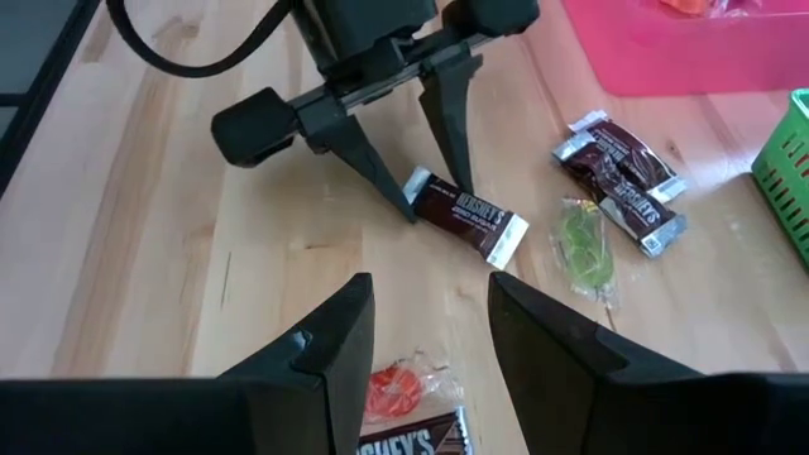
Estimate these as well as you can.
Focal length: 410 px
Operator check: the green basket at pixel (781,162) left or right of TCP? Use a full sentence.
For alignment with the green basket at pixel (781,162), the direction of travel is right.
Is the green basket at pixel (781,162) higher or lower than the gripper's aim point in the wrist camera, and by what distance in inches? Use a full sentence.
For the arm to point straight at the green basket at pixel (781,162), its up/down shift in the gripper's own frame is 0.2 inches up.
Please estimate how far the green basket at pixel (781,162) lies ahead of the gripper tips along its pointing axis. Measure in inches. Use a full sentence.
The approach depth from the fingertips to the green basket at pixel (781,162) is about 5.6 inches.
